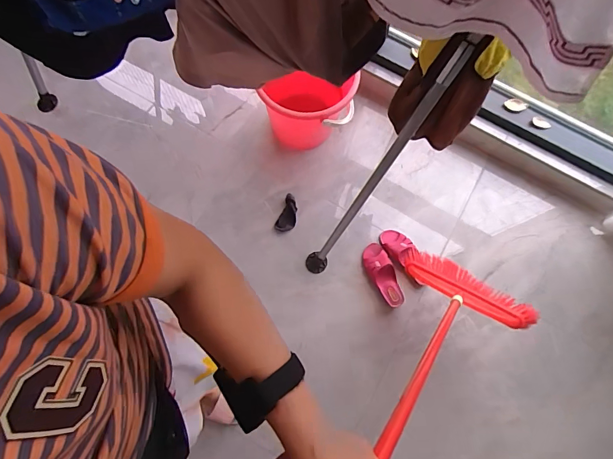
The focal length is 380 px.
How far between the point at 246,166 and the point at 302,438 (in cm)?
123.6

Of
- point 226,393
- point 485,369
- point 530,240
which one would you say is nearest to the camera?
point 226,393

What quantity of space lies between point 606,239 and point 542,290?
1.227 feet

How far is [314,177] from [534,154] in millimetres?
865

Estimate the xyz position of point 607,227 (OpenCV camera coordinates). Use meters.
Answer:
(1.113, -0.006, 1.414)

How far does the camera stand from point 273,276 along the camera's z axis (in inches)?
52.97

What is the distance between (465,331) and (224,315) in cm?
117.8

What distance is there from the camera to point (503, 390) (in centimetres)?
124.8

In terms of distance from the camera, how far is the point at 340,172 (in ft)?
4.884

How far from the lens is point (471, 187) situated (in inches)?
58.77

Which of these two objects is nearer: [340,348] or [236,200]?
[340,348]

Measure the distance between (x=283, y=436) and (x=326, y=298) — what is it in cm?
99.1

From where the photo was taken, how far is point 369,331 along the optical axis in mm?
1293

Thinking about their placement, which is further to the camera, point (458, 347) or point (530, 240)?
point (530, 240)

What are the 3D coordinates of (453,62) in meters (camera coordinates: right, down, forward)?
(0.257, -0.293, 0.669)

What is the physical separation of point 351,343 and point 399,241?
393mm

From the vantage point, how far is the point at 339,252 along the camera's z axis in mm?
1372

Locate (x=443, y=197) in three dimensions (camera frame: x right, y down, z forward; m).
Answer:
(0.521, -0.123, 1.458)

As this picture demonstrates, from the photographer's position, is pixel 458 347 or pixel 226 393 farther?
pixel 458 347

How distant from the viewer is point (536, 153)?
4.869 feet

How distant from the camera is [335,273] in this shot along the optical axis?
1357 mm

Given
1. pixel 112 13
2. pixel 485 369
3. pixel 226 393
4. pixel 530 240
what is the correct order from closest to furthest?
pixel 226 393 → pixel 112 13 → pixel 485 369 → pixel 530 240

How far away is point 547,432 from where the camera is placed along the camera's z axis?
120.4 centimetres
